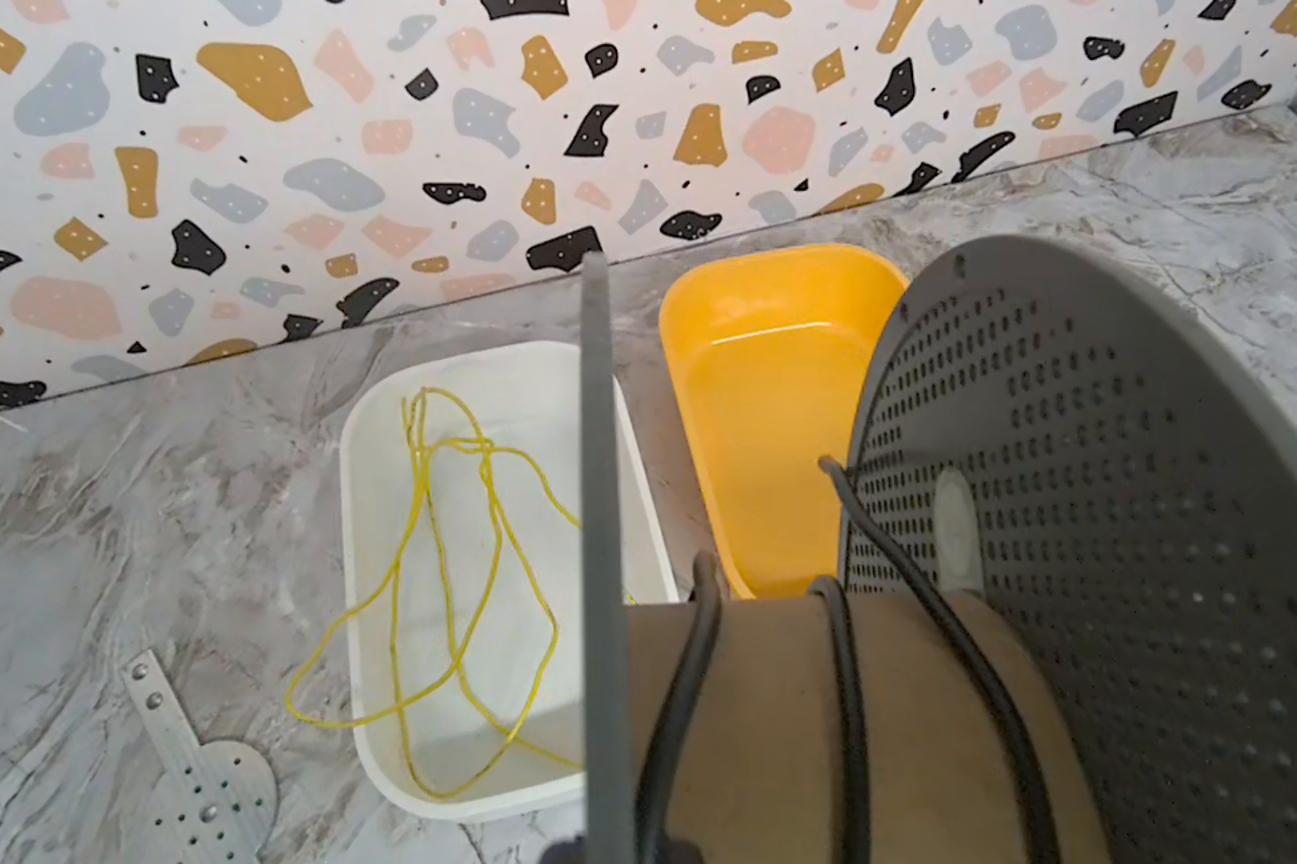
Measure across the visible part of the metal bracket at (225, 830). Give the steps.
True span: about 5.2 cm
Opposite edges: (168, 843), (274, 819)
Span in pixels = sqrt((274 - 168)^2 + (843 - 819)^2) = 109 px
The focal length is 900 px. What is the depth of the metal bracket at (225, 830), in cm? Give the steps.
Distance = focal length * true span / span in pixels = 900 * 5.2 / 109 = 42.9 cm
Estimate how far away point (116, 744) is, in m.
0.48
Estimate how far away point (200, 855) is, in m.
0.45
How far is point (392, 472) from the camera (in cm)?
53.8
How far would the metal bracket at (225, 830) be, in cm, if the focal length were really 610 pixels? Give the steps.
Distance = focal length * true span / span in pixels = 610 * 5.2 / 109 = 29.1 cm
